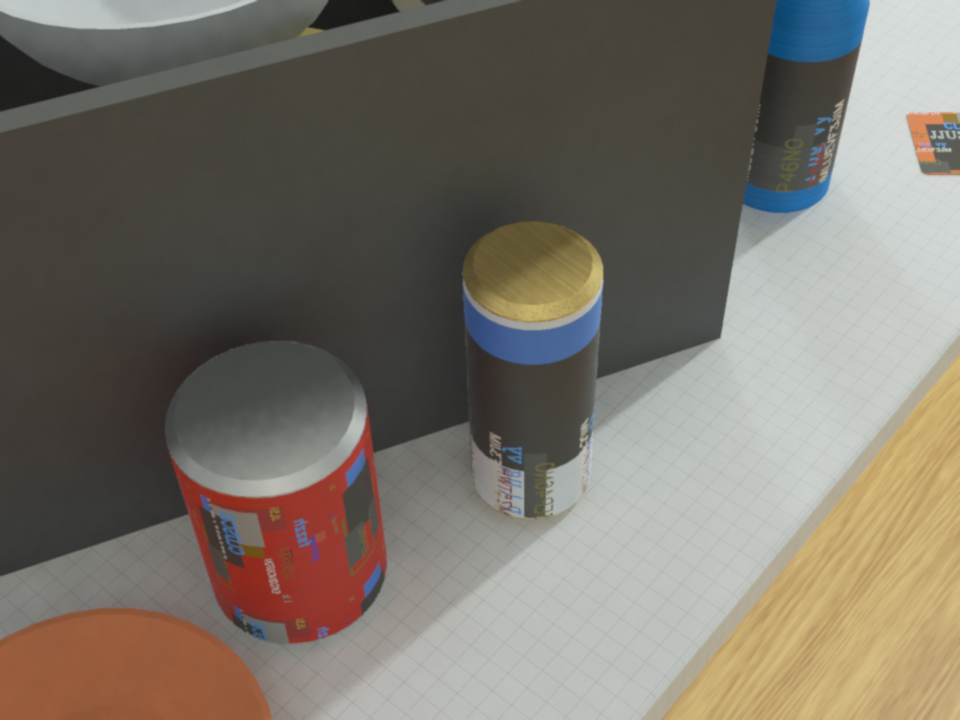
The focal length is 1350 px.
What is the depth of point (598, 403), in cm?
63.3
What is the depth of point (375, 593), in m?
0.557
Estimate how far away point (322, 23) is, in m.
0.743
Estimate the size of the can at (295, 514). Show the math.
Actual size ~ 12.5 cm
Endpoints: (242, 346), (333, 634)
Apparent size = sqrt((333 - 242)**2 + (634 - 346)**2) = 302 px
